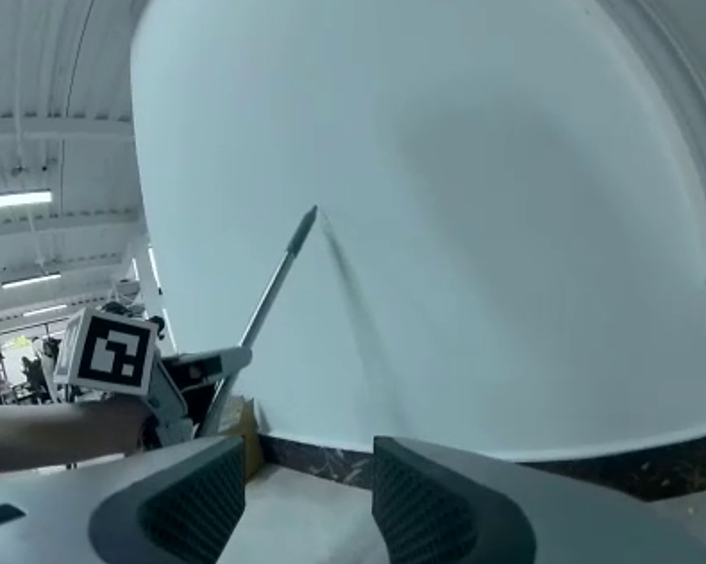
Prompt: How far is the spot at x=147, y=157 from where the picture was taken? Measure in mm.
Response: 946 mm

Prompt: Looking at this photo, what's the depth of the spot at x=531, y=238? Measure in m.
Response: 0.321 m

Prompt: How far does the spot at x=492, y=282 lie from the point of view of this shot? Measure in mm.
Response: 354 mm

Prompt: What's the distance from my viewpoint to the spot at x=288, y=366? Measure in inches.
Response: 23.3 in

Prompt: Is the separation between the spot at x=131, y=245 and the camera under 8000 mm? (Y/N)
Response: Y

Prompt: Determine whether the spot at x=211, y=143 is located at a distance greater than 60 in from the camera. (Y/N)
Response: N

